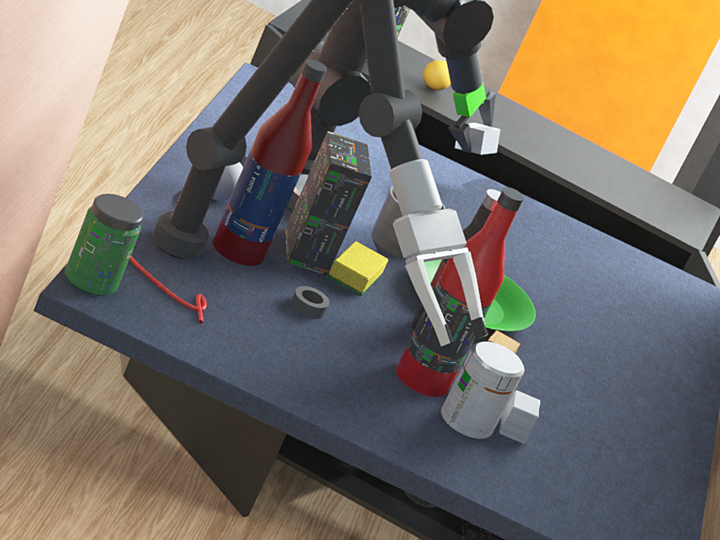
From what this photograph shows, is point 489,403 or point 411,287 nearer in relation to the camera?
point 489,403

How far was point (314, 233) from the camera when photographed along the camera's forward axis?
2879 mm

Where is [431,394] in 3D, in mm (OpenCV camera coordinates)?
(95, 165, 2745)

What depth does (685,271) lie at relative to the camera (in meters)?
3.746

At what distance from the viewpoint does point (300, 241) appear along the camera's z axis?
2.884 meters

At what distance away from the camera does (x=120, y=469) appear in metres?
3.937

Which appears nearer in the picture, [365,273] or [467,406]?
[467,406]

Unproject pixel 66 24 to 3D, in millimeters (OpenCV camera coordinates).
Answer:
(-438, -367, 3085)

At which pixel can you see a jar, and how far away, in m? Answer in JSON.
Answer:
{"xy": [104, 245], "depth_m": 2.591}

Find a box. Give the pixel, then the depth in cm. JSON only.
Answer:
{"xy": [328, 203], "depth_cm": 285.6}

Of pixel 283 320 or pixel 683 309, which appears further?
pixel 683 309

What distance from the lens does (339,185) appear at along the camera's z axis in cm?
284.3

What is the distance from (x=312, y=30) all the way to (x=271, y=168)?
0.249 metres

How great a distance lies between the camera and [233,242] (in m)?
2.834

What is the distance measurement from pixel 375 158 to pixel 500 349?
27.37 inches

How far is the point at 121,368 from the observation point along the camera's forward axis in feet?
13.881

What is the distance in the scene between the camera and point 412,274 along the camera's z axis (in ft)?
8.294

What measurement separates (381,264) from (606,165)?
106.0cm

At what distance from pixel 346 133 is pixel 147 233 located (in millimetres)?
616
